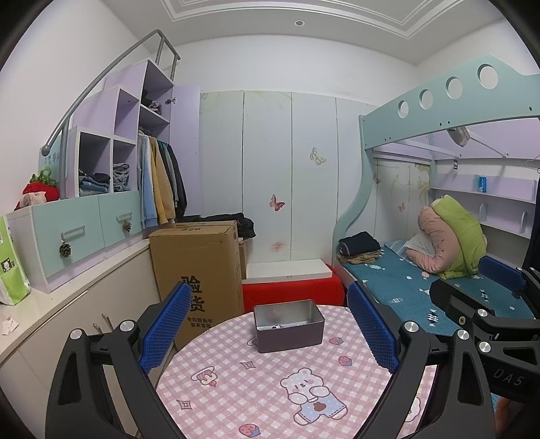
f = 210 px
- dist the bunk bed near x=422, y=287 to the red stool near x=294, y=290: 0.91m
- est. distance the tall cardboard box near x=199, y=270 to the pink checked cloth near x=270, y=388: 0.80m
- viewer distance to the pink checked cloth near x=270, y=388: 0.29m
- camera-nearest of the tall cardboard box near x=199, y=270 and the red stool near x=294, y=290: The tall cardboard box
- true distance the point at x=171, y=96 to the point at x=290, y=290: 1.83m
- lens-to-point at x=290, y=290 distance: 1.45m
